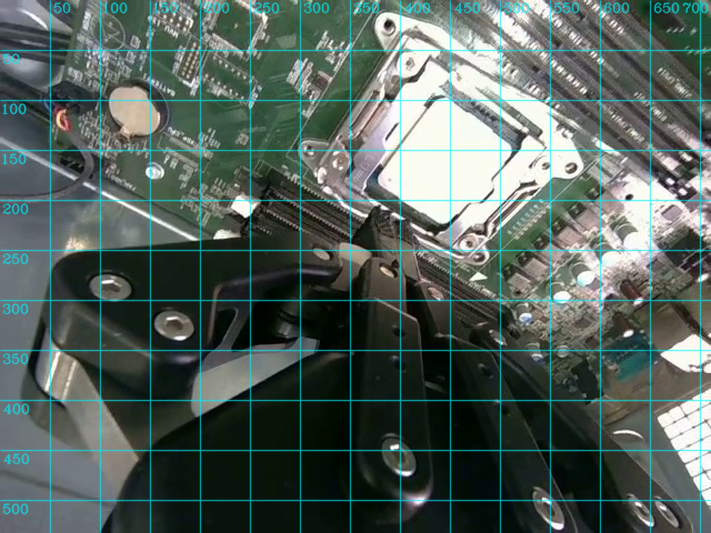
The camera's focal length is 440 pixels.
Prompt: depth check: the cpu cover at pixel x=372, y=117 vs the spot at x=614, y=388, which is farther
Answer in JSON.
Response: {"result": "spot at x=614, y=388"}

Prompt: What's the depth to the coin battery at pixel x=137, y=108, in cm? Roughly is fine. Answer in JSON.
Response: {"result_cm": 17}

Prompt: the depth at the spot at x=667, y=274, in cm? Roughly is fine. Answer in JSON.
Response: {"result_cm": 21}

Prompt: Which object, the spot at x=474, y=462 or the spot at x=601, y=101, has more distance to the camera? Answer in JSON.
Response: {"result": "spot at x=601, y=101"}

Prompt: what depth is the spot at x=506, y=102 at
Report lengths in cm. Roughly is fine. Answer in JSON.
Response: {"result_cm": 17}

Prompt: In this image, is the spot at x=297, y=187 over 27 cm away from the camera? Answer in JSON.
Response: {"result": false}

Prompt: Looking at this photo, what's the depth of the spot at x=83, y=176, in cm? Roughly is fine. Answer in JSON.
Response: {"result_cm": 18}

